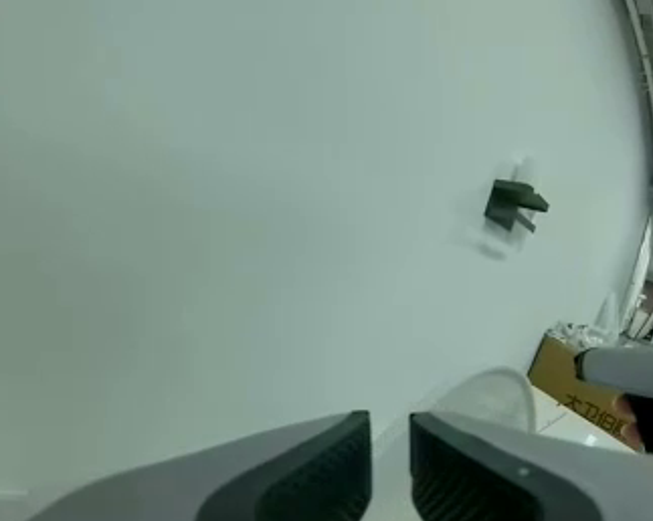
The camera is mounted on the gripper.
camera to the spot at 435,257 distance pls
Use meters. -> around 0.632 meters
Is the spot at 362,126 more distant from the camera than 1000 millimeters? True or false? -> false
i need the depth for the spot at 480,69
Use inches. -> around 21.4 inches
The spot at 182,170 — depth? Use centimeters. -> around 36.0 centimeters
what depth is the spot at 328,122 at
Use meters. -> around 0.431 meters
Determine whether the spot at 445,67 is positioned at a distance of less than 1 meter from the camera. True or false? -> true
